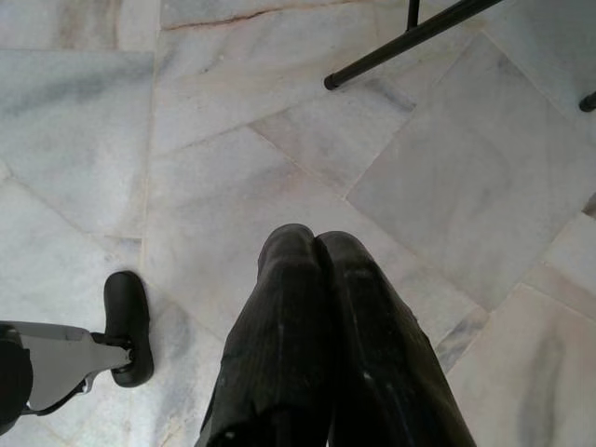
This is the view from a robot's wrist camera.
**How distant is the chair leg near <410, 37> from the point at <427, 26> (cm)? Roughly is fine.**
about 3 centimetres

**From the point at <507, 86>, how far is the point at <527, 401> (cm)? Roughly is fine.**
about 55 centimetres

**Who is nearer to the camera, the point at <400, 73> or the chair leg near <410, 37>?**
the chair leg near <410, 37>

